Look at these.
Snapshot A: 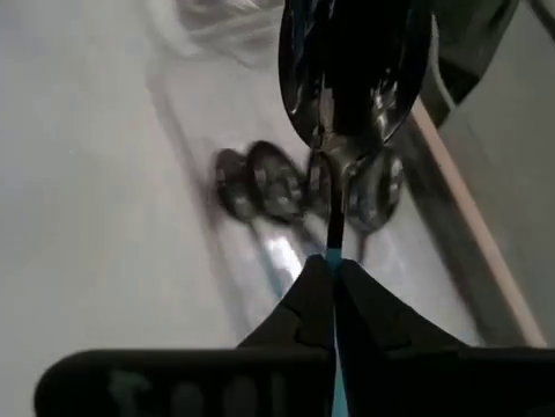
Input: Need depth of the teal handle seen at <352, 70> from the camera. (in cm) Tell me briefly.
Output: It's about 11.7 cm away.
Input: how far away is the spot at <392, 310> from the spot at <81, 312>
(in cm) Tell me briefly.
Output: Close to 25.5 cm.
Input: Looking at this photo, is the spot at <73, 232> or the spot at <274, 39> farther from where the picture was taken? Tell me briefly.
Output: The spot at <274, 39> is more distant.
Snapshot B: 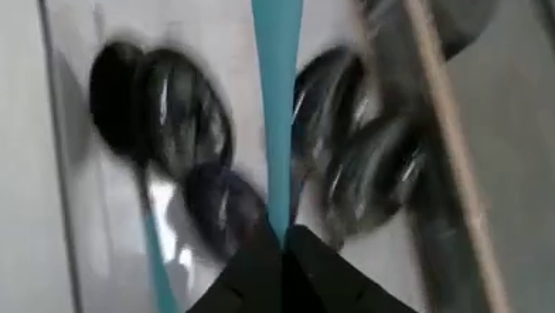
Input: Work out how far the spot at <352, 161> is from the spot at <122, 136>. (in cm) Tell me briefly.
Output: I get 11.1 cm.
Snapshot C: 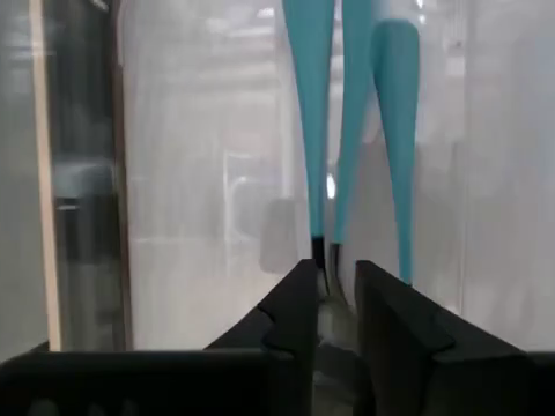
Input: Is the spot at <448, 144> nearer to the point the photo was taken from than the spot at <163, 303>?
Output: yep
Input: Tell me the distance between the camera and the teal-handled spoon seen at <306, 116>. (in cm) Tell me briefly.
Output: 12.6 cm.
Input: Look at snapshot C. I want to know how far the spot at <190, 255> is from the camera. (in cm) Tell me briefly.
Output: It's roughly 16.2 cm from the lens.
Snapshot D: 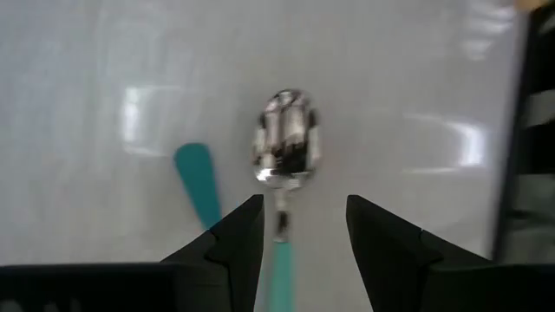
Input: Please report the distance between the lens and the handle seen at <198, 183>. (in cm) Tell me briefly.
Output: 17.4 cm from the camera.
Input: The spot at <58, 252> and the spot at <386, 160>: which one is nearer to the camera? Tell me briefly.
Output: The spot at <58, 252> is closest.
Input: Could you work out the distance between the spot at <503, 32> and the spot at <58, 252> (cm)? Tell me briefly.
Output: Best guess: 33.7 cm.
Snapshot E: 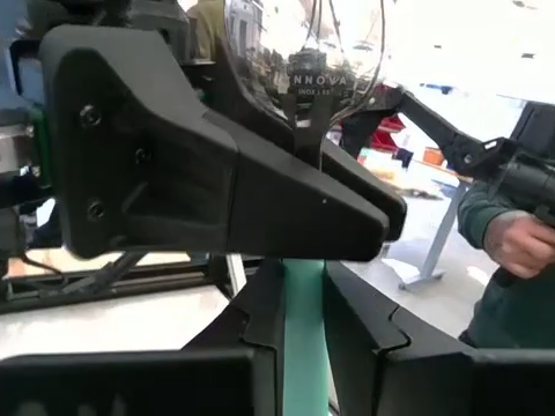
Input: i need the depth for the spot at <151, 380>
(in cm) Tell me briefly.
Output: Maybe 3.5 cm.
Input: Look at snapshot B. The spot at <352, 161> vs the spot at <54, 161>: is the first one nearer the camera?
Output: nope
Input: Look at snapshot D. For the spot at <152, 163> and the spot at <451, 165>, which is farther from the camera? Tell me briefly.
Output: the spot at <451, 165>
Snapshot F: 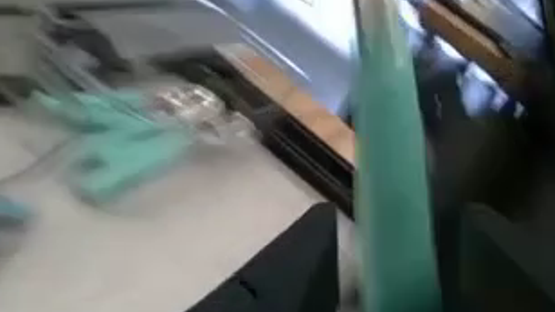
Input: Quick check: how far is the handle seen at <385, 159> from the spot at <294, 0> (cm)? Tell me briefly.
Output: Estimated: 353.9 cm.
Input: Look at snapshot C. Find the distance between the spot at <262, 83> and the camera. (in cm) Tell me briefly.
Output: Roughly 14.3 cm.
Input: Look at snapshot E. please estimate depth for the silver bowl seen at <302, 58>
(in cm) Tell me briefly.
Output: Looks like 8.4 cm.
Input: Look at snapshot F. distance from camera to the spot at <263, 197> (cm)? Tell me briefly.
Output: The spot at <263, 197> sits about 62.8 cm away.
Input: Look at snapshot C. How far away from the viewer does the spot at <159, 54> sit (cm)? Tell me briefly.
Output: Its depth is about 15.7 cm.
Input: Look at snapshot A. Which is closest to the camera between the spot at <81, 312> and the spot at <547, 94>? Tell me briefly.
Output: The spot at <81, 312>, I think.
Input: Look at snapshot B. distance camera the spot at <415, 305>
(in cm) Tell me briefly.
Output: It's 23.7 cm away.
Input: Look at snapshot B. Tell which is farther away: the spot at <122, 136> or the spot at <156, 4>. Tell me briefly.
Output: The spot at <156, 4> is the farther one.
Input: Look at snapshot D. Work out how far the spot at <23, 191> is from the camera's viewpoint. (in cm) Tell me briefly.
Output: The spot at <23, 191> sits about 15.4 cm away.
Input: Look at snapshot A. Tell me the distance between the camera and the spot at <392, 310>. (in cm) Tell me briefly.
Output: 7.1 cm.
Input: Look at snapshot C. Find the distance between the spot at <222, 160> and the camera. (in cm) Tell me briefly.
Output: 15.4 cm, roughly.
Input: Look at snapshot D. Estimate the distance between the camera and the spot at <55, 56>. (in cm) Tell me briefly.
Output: About 15.2 cm from the camera.
